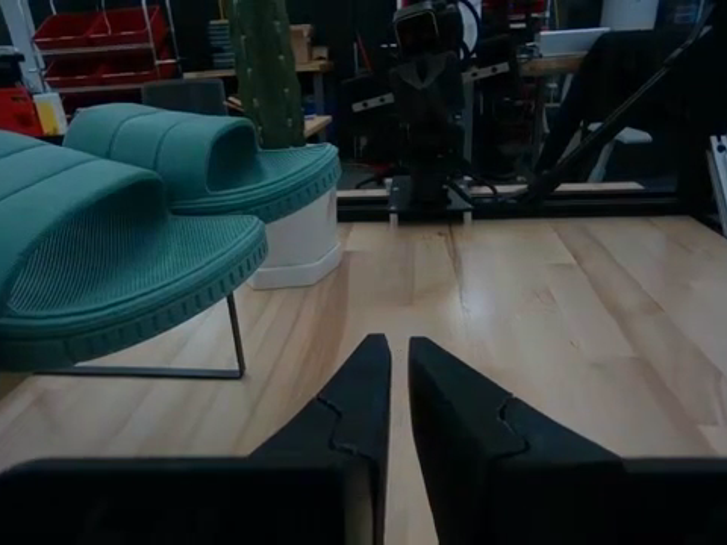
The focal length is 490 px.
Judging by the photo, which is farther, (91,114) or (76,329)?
(91,114)

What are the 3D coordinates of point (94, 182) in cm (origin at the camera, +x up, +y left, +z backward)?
(3.5, 10.4, -18.7)

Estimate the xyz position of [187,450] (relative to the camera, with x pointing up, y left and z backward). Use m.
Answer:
(-0.123, 0.122, -0.333)

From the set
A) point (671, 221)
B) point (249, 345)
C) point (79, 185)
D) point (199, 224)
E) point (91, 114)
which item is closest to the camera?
point (79, 185)

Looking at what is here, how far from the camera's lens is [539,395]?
0.364m

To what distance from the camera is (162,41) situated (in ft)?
15.724

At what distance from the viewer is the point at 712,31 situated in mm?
611

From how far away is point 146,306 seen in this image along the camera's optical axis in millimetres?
169

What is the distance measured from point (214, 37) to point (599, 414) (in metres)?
5.298

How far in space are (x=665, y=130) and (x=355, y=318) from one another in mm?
550

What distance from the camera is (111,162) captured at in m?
0.202

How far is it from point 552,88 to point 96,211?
3386mm

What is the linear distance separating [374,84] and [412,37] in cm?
6.2

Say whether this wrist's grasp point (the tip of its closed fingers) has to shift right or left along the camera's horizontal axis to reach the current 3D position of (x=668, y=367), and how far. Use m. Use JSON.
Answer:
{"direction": "right", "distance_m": 0.232}

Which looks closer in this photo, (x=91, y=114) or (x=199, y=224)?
(x=199, y=224)

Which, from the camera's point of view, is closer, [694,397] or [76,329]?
[76,329]

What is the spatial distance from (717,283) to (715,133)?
26.7 centimetres

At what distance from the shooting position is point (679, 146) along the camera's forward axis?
68.3 cm

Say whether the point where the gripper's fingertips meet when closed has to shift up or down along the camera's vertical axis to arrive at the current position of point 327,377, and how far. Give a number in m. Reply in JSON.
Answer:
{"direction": "down", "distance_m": 0.066}

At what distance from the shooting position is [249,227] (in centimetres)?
21.3

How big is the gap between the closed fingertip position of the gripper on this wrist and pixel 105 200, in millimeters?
146

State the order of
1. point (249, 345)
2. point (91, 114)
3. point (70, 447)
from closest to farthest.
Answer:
point (91, 114) → point (70, 447) → point (249, 345)

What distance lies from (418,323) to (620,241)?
0.328m

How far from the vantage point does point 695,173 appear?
68.3 centimetres

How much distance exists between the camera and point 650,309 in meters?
0.469

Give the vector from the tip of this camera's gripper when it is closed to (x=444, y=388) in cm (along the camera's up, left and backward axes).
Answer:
(0.2, -0.5, 3.2)

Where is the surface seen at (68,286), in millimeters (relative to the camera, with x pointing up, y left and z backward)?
(-5, 103, -168)
